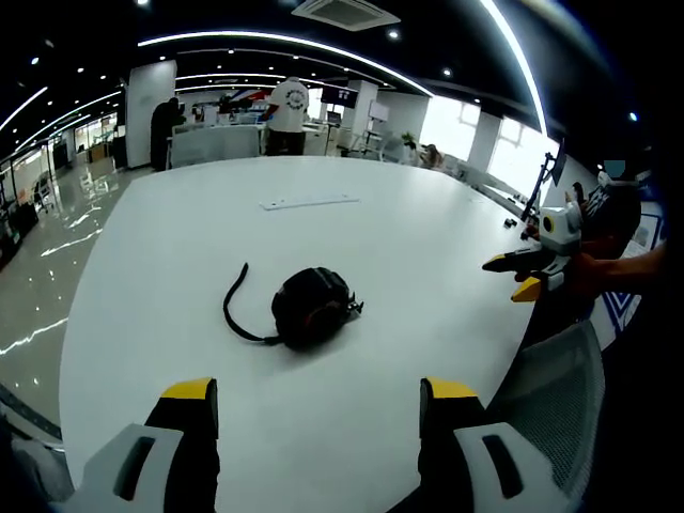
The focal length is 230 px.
Query: Which of pixel [279, 210] and pixel [356, 298] is at the greater distance from the camera?
1) pixel [356, 298] 2) pixel [279, 210]
Result: 2)
Query: Can you measure pixel [356, 298] to pixel [279, 210]?
1) 31 cm 2) 63 cm
Result: 1)
Query: How much is the distance from pixel [302, 248] to pixel [173, 227]?
1) 30 cm 2) 18 cm 3) 49 cm
Result: 1)
